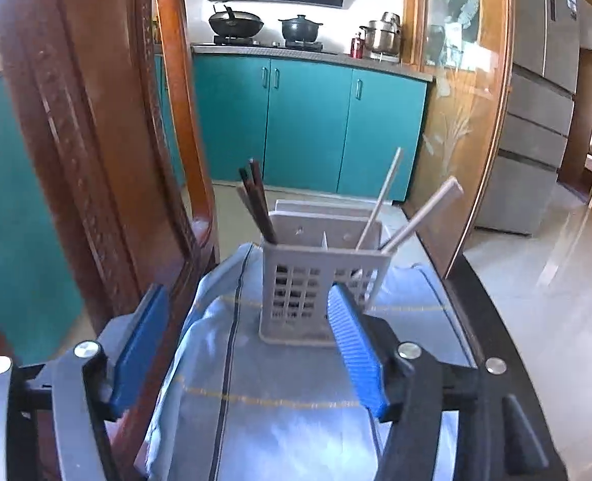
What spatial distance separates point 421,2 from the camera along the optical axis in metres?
1.447

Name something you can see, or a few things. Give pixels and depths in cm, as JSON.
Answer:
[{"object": "light blue cloth", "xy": [261, 418], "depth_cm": 30.6}, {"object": "bench", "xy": [496, 331], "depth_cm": 104.3}]

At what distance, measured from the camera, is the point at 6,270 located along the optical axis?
0.457 m

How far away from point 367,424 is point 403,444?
317 mm

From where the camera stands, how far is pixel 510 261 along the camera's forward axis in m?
1.507

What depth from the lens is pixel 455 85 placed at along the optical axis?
123.4 cm

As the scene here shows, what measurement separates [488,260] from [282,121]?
136.3 centimetres

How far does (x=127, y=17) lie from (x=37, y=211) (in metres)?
0.594

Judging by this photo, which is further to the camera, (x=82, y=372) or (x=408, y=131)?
(x=408, y=131)

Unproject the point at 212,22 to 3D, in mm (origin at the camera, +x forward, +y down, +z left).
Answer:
(1442, -1250, 439)

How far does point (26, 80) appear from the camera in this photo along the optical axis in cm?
10.9

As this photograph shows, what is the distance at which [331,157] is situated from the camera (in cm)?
170.5

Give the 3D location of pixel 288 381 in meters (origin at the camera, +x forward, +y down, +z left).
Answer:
(0.354, 0.171, 0.004)

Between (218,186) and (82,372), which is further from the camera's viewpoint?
(218,186)

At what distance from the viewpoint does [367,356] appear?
0.082 m

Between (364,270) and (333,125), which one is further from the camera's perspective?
(333,125)

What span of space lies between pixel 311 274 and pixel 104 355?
11.06 inches

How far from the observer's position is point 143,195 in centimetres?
25.5
